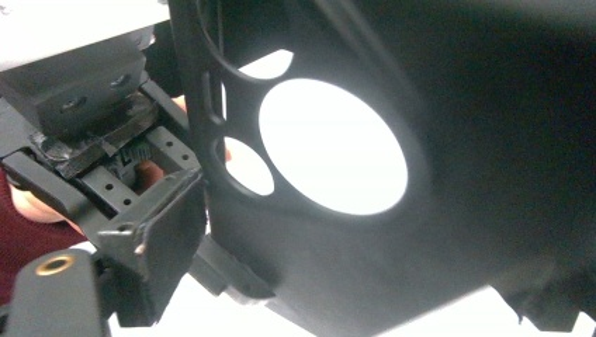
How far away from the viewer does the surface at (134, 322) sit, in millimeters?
Close to 69 millimeters.
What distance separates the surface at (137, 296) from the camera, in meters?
The depth is 0.066 meters.
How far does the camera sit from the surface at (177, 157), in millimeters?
It's about 156 millimeters away.
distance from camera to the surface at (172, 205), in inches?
Looks like 2.9 inches.
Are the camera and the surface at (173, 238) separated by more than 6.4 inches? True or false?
False
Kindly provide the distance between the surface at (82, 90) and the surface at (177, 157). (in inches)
It comes to 1.9 inches.
